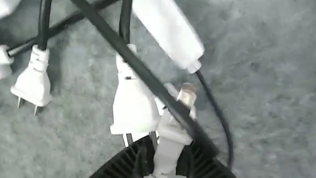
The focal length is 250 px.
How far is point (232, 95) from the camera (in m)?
0.19
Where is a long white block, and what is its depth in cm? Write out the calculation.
Pixel: (166, 24)
Edge pixels: (156, 41), (185, 17)
Size in the image = √((185 - 156)² + (41 - 17)²) = 38 px
Physical size ≈ 2.3 cm
Depth = focal length × physical size / size in the image = 250 × 2.3 / 38 = 15.1 cm
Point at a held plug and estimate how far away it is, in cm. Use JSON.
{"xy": [170, 145], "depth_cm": 11.7}
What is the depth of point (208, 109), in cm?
19.1
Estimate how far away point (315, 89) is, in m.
0.19
